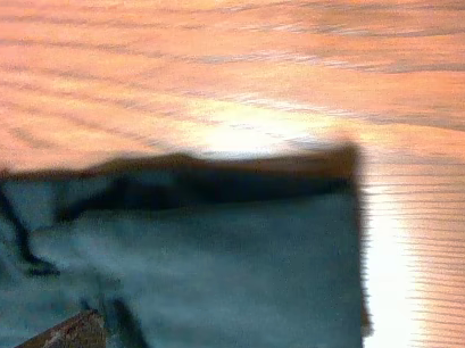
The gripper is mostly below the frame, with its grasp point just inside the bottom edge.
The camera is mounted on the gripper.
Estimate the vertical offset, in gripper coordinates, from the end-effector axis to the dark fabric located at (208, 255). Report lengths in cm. It's 4.8 cm down in the gripper's frame.
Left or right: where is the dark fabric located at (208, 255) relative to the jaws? Should be left.
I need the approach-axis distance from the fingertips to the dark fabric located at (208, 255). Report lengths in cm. Looks like 11.4 cm.
